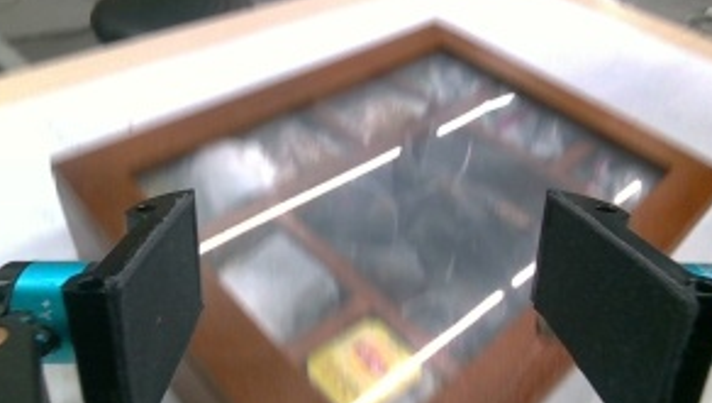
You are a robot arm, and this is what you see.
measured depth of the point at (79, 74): 392 mm
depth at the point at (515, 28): 540 mm
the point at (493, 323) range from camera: 197 mm
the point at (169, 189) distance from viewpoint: 226 mm
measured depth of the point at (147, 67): 400 mm
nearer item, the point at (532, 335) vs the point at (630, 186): the point at (532, 335)
